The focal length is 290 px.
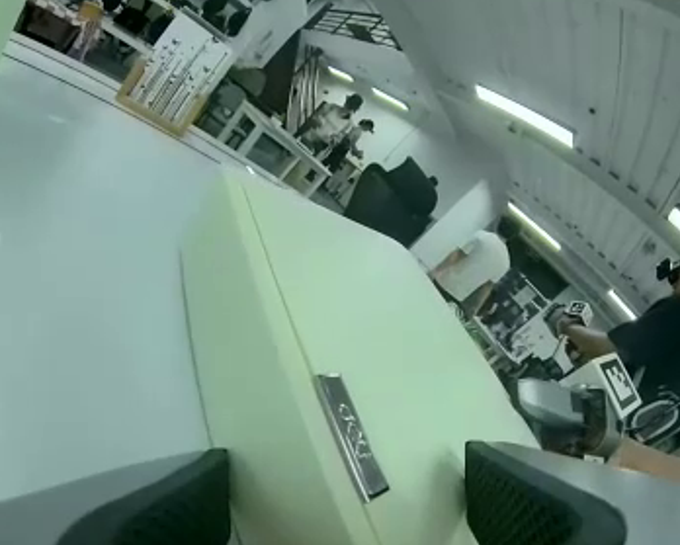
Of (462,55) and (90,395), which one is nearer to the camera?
(90,395)

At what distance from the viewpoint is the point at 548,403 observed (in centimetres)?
18.3

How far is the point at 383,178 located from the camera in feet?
4.504

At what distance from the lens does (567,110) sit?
7.611 ft

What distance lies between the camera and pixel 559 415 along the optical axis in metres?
0.179

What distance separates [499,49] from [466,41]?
0.499 m

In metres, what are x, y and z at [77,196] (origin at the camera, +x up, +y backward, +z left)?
(0.054, -0.155, 0.170)

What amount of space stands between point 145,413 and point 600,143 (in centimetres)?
361.1

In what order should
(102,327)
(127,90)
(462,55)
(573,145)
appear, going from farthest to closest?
(462,55) > (573,145) > (127,90) > (102,327)

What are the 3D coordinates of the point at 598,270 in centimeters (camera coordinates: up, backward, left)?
(12.6, -372.6, -401.3)

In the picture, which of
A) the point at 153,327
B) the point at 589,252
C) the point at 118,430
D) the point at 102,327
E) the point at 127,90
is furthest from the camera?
the point at 589,252

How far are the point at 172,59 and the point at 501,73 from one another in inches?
147.05

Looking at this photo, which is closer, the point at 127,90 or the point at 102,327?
the point at 102,327

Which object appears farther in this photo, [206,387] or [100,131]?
[100,131]

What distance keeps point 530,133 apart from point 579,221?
1785 mm

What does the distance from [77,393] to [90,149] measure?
218mm

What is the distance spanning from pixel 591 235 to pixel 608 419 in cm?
494.2

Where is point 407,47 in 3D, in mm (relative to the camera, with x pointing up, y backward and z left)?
(2987, -3409, -867)

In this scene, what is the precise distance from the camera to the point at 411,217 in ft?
4.994

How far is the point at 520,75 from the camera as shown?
2.514 m

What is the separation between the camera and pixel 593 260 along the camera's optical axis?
3.807 metres

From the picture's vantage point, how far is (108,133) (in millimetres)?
236

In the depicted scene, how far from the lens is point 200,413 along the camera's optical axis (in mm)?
120
